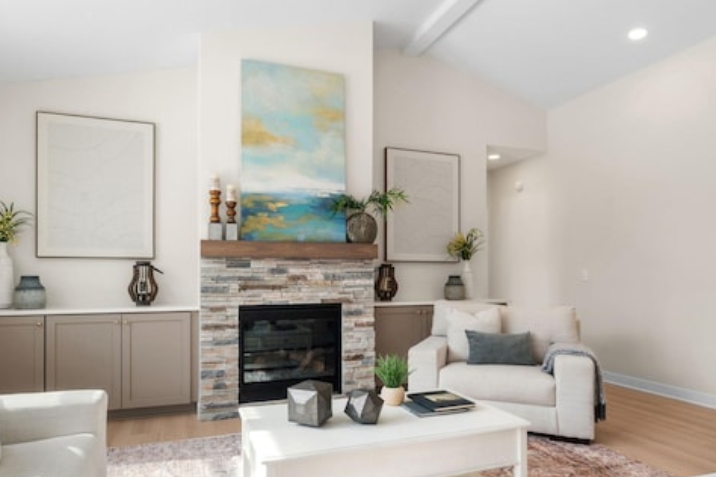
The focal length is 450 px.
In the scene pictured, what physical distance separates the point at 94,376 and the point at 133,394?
32 centimetres

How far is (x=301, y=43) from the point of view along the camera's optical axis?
4024mm

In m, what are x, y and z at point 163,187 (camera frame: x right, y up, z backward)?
(-1.72, 0.44, -3.98)

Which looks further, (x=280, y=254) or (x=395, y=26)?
(x=395, y=26)

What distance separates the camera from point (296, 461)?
161 centimetres

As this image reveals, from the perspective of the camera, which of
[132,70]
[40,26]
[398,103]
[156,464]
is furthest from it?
[398,103]

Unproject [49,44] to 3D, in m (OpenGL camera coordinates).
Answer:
(-2.22, 1.39, -3.26)

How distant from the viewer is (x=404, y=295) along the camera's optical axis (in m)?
4.79

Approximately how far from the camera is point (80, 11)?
3015 mm

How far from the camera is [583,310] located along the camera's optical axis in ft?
16.3

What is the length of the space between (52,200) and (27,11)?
4.64ft

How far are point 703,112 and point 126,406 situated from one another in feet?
17.1

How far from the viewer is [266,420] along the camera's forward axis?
1974 mm

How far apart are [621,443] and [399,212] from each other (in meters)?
2.74

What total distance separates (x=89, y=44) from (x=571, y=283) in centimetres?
507

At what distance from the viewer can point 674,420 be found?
3432 millimetres

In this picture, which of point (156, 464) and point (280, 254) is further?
point (280, 254)

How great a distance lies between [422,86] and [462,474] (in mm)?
4077

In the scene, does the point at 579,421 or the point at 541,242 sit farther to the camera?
the point at 541,242

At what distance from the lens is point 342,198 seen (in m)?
3.99

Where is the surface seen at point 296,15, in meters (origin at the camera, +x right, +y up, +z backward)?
(-0.51, 1.80, -3.83)

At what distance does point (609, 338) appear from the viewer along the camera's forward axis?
4669 mm

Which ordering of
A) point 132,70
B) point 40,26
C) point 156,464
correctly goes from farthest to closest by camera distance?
point 132,70 > point 40,26 > point 156,464
